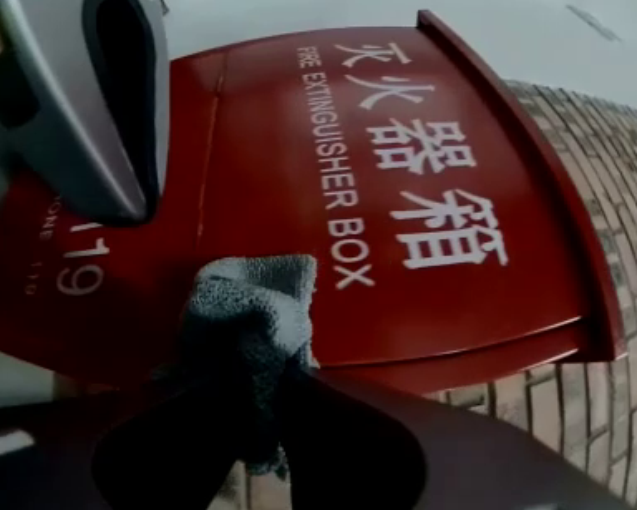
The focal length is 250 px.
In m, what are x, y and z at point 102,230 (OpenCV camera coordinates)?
(-0.153, -0.017, 0.137)

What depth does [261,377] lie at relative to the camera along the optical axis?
97mm

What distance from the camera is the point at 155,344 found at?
0.112 meters

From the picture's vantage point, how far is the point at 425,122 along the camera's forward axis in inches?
6.30

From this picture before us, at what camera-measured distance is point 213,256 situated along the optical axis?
0.424 feet

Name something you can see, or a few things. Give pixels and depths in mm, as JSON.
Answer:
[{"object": "box", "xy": [256, 191], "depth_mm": 143}, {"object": "grey cloth", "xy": [249, 298], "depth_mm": 106}]

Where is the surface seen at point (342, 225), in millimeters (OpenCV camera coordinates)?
(13, -16, 134)

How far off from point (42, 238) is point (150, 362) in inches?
6.47

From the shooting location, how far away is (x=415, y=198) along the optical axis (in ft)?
0.456

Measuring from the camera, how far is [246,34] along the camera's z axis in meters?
0.363

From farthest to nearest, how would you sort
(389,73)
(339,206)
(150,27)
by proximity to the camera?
(389,73), (339,206), (150,27)

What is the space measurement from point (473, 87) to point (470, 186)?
0.371 feet

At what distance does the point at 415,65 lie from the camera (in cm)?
18.7

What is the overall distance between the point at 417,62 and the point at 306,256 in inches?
8.15

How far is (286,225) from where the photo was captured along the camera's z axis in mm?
135

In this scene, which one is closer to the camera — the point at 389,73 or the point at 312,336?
the point at 312,336

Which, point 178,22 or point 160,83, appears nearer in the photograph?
point 160,83

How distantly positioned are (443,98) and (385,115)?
56 millimetres
